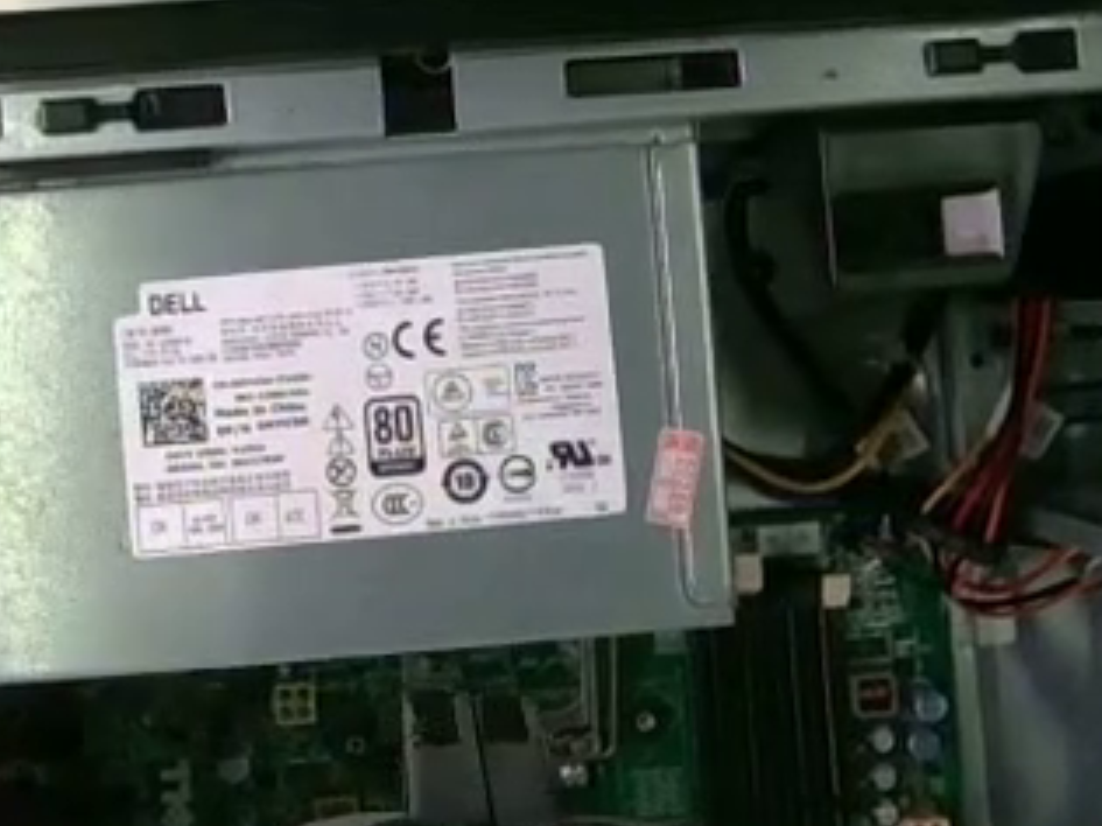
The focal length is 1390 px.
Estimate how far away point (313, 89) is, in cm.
20.8
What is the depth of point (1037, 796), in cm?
36.6
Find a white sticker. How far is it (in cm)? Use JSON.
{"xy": [411, 397], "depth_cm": 21.6}
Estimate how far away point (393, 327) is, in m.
0.22
